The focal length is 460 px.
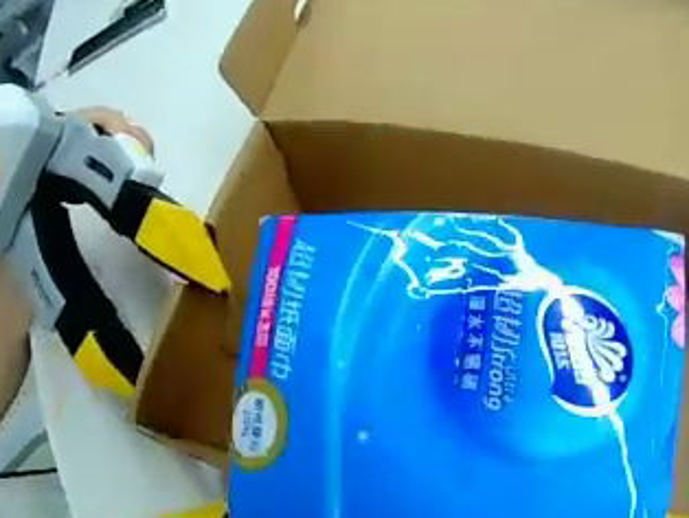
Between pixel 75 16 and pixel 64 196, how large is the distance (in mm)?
762

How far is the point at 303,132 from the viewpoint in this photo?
0.213 metres

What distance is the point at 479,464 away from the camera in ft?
0.210

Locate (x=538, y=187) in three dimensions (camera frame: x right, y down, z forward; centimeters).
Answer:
(8.7, -3.4, 19.7)

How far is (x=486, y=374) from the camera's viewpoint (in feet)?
0.228

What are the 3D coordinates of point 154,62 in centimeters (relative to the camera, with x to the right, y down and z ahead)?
(-22.7, -23.0, 47.4)

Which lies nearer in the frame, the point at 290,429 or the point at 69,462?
the point at 290,429

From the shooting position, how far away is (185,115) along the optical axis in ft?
1.306

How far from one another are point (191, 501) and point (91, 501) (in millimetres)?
83

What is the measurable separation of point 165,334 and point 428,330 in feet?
0.414

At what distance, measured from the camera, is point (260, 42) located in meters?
0.205

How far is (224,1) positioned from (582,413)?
0.611 meters

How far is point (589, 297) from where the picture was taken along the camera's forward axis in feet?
0.230

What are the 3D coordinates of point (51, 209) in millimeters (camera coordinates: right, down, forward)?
(-157, -30, 209)

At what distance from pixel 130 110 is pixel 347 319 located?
45.6 cm

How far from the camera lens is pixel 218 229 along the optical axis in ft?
0.630

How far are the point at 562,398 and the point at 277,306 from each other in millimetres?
51

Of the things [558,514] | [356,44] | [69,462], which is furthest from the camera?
[69,462]

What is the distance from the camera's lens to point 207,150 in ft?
1.192

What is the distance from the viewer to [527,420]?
0.065 meters

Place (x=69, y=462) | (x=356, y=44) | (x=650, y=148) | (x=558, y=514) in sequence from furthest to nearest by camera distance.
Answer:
(x=69, y=462)
(x=356, y=44)
(x=650, y=148)
(x=558, y=514)

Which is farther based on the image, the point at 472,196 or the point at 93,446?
the point at 93,446

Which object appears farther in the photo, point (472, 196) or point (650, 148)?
point (472, 196)
